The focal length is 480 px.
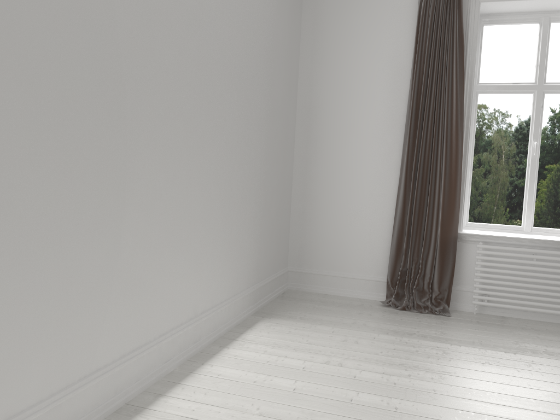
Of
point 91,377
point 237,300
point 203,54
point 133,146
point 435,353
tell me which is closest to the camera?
point 91,377

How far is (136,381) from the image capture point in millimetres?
2276

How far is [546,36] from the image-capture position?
13.7 feet

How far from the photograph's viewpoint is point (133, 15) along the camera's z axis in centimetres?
207

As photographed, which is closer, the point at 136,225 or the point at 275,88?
the point at 136,225

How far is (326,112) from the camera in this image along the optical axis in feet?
14.6

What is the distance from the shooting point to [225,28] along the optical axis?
9.65 feet

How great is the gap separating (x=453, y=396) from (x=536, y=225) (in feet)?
8.05

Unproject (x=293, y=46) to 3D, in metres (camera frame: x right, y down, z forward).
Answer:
(0.12, -1.45, 4.31)

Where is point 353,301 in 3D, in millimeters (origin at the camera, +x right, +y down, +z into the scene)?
(645, 810, 4287)

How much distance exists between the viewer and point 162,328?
2484mm

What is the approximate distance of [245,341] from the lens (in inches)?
122

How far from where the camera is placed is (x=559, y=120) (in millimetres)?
4210

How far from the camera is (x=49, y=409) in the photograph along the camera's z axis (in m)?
1.75

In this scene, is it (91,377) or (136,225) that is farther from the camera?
(136,225)

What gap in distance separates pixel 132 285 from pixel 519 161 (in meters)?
3.60

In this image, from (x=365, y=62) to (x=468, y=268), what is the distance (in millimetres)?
2024

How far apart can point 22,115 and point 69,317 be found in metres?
0.76

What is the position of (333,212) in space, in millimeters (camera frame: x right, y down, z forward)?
(498, 23, 4480)

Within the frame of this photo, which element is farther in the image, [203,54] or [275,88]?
[275,88]

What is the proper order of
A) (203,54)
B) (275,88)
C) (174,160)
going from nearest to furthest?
(174,160)
(203,54)
(275,88)

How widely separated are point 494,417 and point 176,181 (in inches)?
75.1

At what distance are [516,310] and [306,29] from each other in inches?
121
